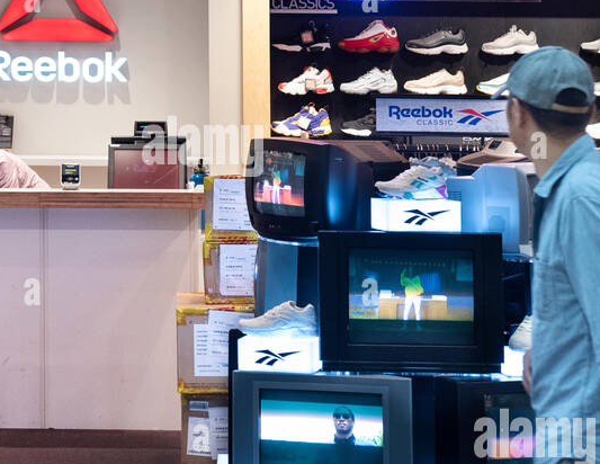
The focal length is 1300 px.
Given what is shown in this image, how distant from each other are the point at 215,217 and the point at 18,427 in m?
1.59

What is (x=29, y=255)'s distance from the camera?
626 centimetres

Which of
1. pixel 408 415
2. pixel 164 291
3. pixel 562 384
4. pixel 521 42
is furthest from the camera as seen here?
pixel 521 42

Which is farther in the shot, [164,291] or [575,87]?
[164,291]

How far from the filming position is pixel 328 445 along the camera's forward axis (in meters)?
4.19

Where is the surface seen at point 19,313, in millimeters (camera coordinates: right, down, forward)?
(-1369, 399, 6267)

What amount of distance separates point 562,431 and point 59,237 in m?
4.11

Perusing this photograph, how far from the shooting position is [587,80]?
2725 millimetres

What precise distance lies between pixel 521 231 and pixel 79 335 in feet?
8.66

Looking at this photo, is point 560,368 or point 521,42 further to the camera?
point 521,42

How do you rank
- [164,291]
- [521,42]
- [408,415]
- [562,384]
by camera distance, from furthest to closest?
1. [521,42]
2. [164,291]
3. [408,415]
4. [562,384]

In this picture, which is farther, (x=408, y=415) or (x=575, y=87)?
(x=408, y=415)

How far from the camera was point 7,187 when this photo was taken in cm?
659

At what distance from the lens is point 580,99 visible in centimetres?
269

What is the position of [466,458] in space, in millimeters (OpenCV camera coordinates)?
(514, 704, 4101)

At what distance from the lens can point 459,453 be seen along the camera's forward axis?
13.5 feet

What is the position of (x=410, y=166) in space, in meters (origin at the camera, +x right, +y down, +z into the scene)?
(0.39, -0.24, 4.65)

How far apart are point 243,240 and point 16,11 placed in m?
4.44

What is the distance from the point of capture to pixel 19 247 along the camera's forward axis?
625cm

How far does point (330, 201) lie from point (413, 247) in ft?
1.58

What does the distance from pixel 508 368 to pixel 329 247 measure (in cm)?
72

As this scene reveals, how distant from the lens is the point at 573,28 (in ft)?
25.5

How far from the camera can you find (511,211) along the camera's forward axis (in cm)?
448
